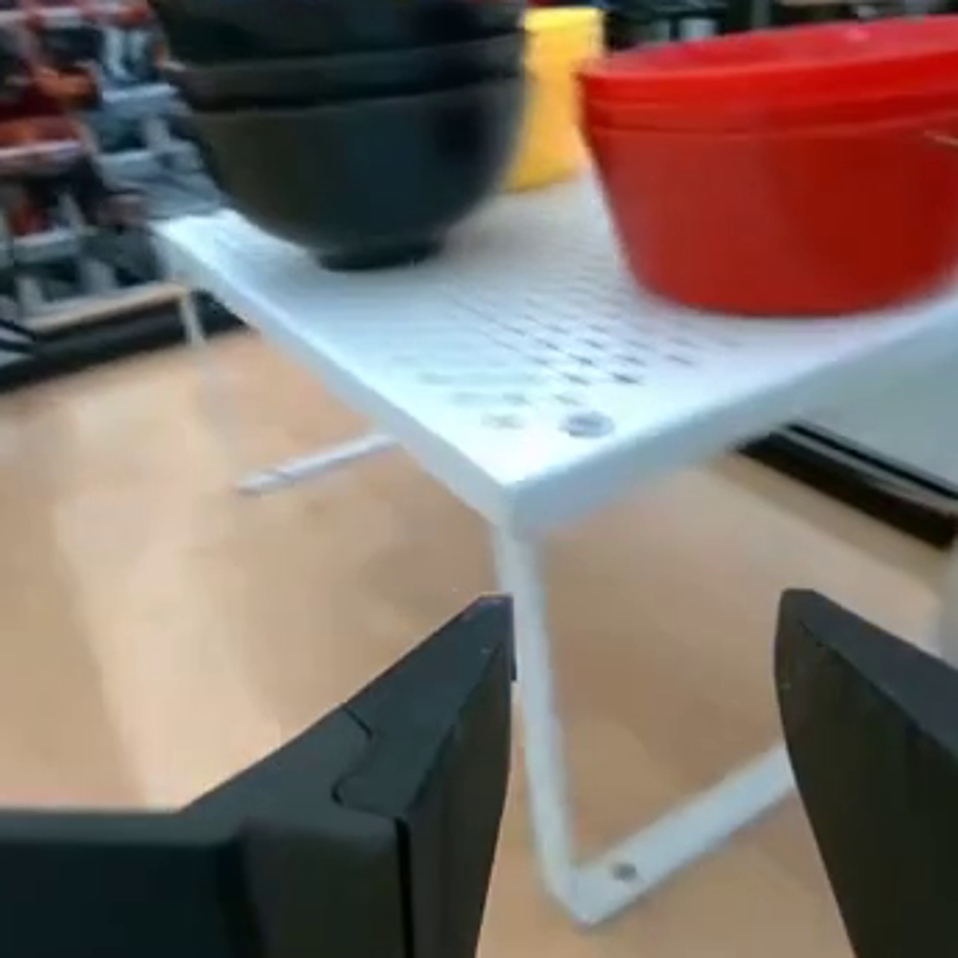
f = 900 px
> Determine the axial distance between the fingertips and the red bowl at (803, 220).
11.9 cm
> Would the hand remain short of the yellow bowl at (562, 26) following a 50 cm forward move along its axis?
no
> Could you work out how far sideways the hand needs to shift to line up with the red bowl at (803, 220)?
right: 4.7 cm
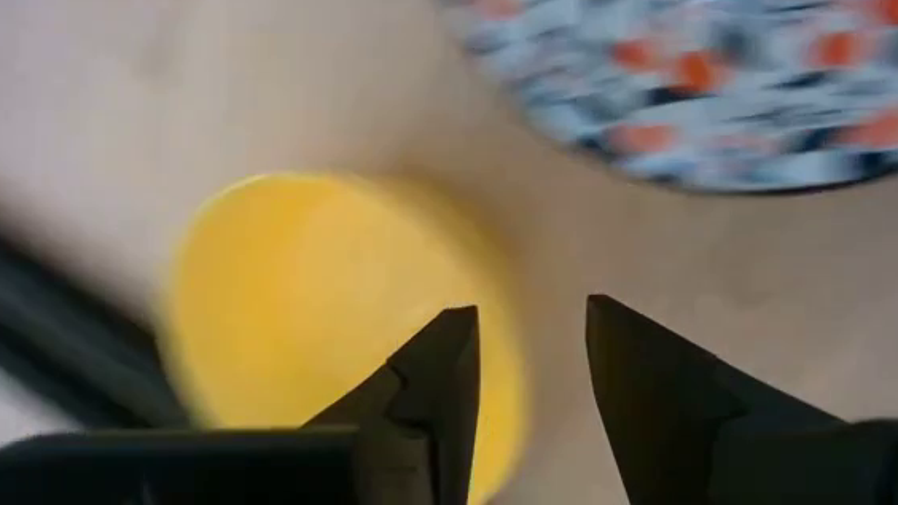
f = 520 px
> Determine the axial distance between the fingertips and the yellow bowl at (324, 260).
9.3 cm
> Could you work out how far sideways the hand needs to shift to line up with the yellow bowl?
left: 7.3 cm
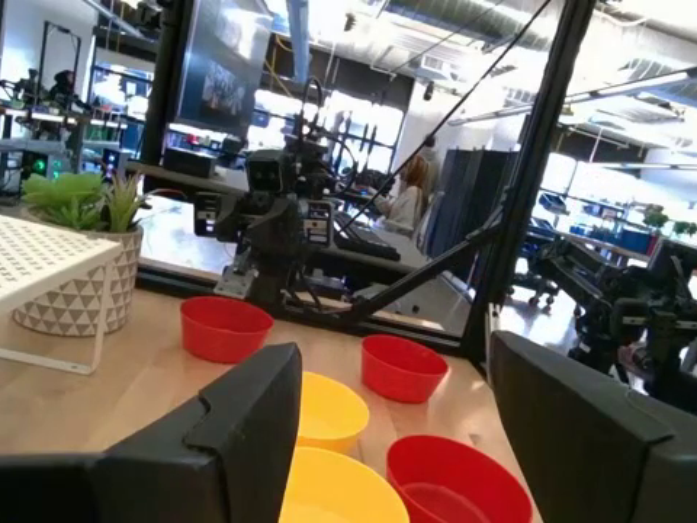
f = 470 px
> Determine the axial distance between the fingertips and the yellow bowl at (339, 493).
18.4 cm
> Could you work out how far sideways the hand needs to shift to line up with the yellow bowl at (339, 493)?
left: 1.8 cm
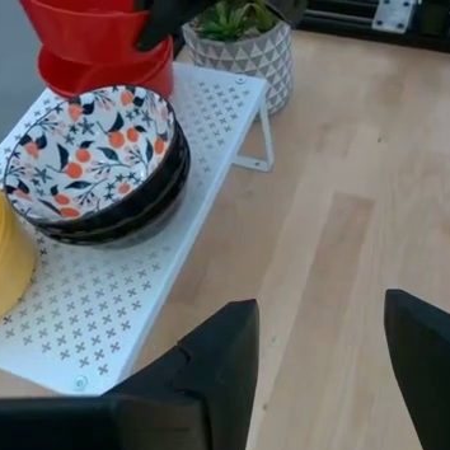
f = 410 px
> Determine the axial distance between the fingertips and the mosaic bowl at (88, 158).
22.5 cm
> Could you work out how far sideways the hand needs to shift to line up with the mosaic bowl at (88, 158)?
left: 16.0 cm
